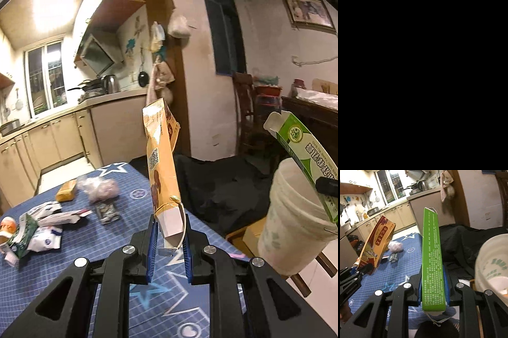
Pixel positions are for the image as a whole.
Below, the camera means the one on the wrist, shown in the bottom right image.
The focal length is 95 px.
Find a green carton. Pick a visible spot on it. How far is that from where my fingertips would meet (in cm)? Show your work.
Where the fingertips would meet: pixel (435, 270), depth ≈ 12.9 cm
Green carton: pixel (432, 260), depth ≈ 10.1 cm
Forward = object depth − fingertip depth = 10.1 − 12.9 = -2.8 cm
Right of the fingertips ≈ -0.3 cm
Down from the fingertips ≈ -2.0 cm
Total distance = √(forward² + right² + down²) = √((-2.8)² + (-0.3)² + (-2.0)²) = 3.5 cm
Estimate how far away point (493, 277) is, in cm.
34.9
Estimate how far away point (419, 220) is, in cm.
117.6
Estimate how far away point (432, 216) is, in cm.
13.9
